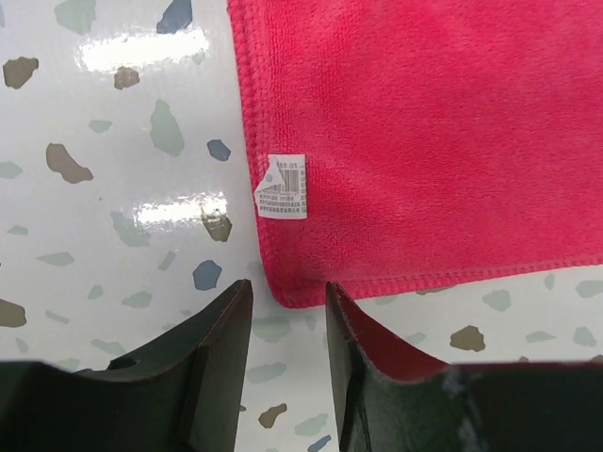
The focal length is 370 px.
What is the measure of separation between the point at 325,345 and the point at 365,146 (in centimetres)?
9.8

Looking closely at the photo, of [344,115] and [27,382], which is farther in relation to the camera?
[344,115]

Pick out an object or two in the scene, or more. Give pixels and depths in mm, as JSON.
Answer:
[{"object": "white label", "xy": [283, 186], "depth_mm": 149}]

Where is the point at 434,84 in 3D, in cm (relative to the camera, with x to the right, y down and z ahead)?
(4.8, -5.4, 13.6)

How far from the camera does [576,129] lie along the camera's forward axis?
14.5 centimetres

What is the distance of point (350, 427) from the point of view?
0.259 feet

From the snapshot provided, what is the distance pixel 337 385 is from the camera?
0.10 metres

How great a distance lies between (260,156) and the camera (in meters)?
0.14

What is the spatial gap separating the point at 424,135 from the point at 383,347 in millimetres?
94

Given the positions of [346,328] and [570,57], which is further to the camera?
[570,57]

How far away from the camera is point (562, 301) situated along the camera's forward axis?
0.18 meters

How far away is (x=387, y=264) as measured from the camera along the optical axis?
16.5cm

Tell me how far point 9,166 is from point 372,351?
158 millimetres

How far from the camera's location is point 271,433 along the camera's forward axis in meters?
0.20

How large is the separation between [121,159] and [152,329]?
80mm

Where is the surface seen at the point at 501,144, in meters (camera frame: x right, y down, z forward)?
(0.078, -0.034, 0.147)

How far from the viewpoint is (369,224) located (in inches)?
6.22

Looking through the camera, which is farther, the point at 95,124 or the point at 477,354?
the point at 477,354
